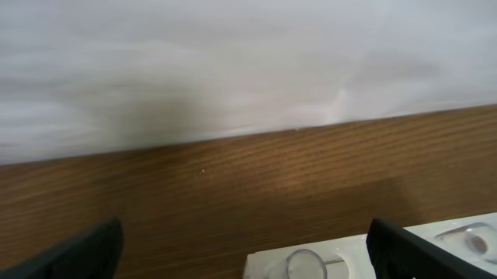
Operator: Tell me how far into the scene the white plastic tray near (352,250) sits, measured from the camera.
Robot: 139 mm
